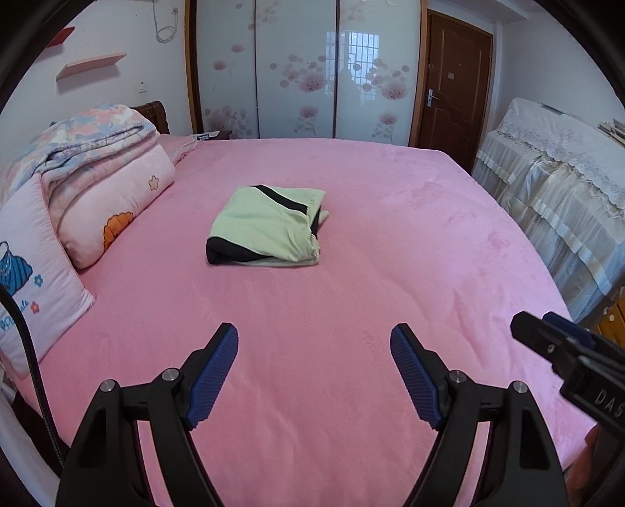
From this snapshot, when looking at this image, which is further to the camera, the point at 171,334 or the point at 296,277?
the point at 296,277

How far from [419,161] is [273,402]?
51.79 inches

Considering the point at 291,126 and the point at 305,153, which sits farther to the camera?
the point at 291,126

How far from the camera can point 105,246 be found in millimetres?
585

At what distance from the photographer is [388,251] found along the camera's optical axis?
0.578m

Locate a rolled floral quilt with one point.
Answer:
[102,176]

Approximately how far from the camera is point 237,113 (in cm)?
192.3

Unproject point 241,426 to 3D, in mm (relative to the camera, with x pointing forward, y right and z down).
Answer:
(284, -102, 240)

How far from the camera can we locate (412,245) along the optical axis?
0.597 m

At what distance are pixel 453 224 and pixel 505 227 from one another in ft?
0.839

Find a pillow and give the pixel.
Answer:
[27,273]

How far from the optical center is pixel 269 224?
59.7cm

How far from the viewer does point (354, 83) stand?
5.302ft

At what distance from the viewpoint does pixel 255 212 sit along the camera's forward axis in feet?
2.057

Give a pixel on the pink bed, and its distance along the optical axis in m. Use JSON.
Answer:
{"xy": [352, 293], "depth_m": 0.481}

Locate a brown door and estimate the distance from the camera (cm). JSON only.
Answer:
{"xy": [453, 86], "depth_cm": 180.8}

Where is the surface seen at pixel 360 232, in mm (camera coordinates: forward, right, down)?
(639, 135, -86)

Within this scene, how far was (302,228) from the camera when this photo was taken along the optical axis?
22.38 inches

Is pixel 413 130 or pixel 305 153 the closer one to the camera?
pixel 305 153

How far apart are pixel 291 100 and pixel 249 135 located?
55.3 centimetres

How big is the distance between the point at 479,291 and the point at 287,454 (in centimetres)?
52.0
